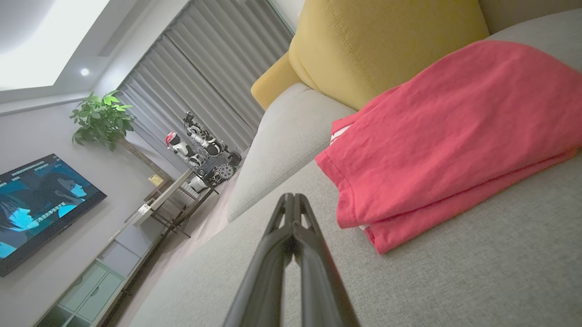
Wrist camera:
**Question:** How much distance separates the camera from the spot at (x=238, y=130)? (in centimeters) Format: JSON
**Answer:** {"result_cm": 378.6}

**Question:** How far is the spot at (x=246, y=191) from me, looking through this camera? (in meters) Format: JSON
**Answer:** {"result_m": 0.745}

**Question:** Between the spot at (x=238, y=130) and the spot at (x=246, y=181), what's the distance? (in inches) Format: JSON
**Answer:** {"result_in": 125.9}

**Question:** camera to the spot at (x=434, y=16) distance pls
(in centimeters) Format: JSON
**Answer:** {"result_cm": 46.3}

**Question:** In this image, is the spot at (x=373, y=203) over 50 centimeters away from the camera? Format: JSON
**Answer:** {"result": false}

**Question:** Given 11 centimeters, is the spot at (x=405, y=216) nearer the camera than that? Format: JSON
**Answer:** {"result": false}

